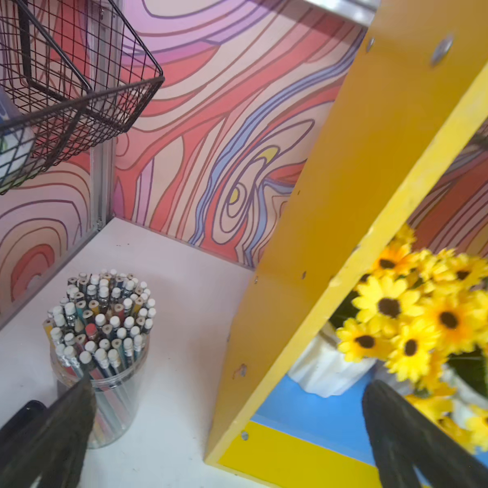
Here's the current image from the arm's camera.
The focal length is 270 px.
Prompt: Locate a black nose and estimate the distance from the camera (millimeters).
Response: Not in view

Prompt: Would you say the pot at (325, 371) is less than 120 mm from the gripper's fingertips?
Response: No

